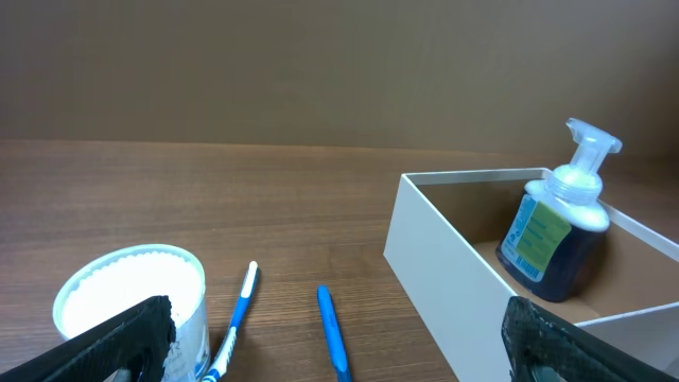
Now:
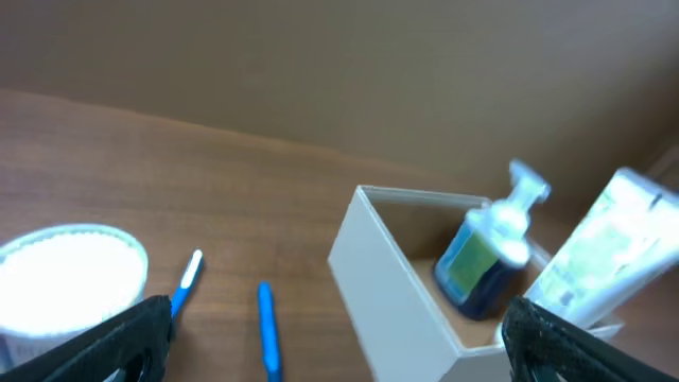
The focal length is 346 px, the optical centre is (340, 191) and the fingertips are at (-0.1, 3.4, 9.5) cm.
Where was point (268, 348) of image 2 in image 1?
[335, 349]
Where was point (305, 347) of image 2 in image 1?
[371, 345]
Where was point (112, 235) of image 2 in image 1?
[170, 252]
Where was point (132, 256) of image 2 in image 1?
[189, 269]
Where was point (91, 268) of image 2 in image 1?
[153, 284]
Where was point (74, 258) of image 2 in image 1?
[138, 277]
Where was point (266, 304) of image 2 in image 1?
[327, 305]
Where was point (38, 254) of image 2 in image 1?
[106, 277]
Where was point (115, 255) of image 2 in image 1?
[173, 270]
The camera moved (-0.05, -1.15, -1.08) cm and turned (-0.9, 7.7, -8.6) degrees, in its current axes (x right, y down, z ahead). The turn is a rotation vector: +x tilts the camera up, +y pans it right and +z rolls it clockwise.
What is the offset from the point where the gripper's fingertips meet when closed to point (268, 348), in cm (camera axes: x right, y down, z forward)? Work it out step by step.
Same point in image 1: (335, 349)
Lens distortion: small
With the camera's turn undone = (335, 349) rotated by (0.9, -7.7, 8.6) degrees = (265, 339)
Shift in y = 339 - 348 = -9 px, too small to triangulate
Depth ≈ 26.9 cm
Right of the camera = (x - centre x) * depth / focal length = (268 - 340) * 26.9 / 346 = -5.6 cm
Down from the camera = (y - centre y) * depth / focal length = (348 - 191) * 26.9 / 346 = 12.2 cm
From the fingertips = (right, down, depth) - fingertips = (-5.6, 12.2, 26.9) - (-0.1, 3.4, 9.5) = (-5.5, 8.8, 17.4) cm
Between the fingers? no
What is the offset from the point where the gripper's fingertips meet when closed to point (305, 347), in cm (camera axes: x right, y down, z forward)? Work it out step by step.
Same point in image 1: (371, 345)
Lens distortion: small
With the camera's turn undone = (371, 345) rotated by (0.9, -7.7, 8.6) degrees = (302, 338)
Shift in y = 338 - 347 = -9 px, too small to triangulate
Depth ≈ 29.7 cm
Right of the camera = (x - centre x) * depth / focal length = (305 - 340) * 29.7 / 346 = -3.0 cm
Down from the camera = (y - centre y) * depth / focal length = (347 - 191) * 29.7 / 346 = 13.4 cm
From the fingertips = (right, down, depth) - fingertips = (-3.0, 13.4, 29.7) - (-0.1, 3.4, 9.5) = (-2.9, 10.0, 20.2) cm
Between the fingers? no
